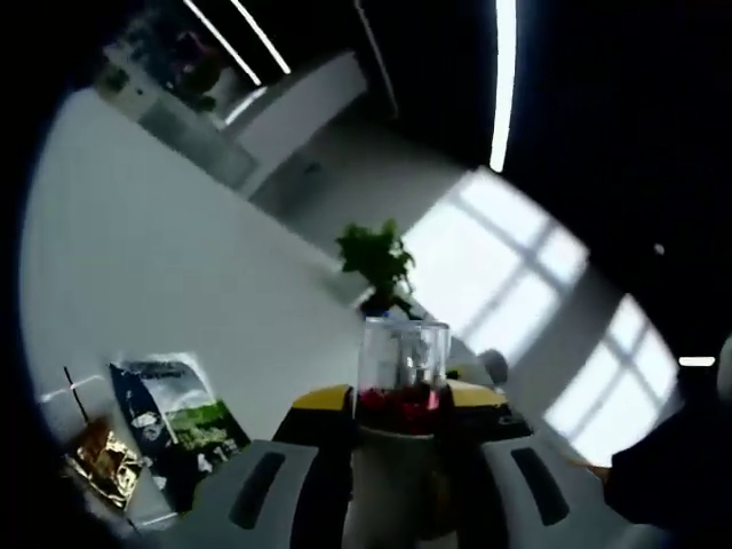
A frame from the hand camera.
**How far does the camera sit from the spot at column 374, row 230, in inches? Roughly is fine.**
Roughly 99 inches.

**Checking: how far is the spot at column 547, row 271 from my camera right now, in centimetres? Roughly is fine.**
210 centimetres, roughly.

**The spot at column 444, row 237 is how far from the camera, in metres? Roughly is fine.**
Roughly 2.38 metres from the viewpoint.

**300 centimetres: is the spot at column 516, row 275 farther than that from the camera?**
No

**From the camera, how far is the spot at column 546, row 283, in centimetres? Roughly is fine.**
It's about 208 centimetres away.

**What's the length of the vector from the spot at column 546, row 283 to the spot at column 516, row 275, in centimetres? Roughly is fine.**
35 centimetres or so.

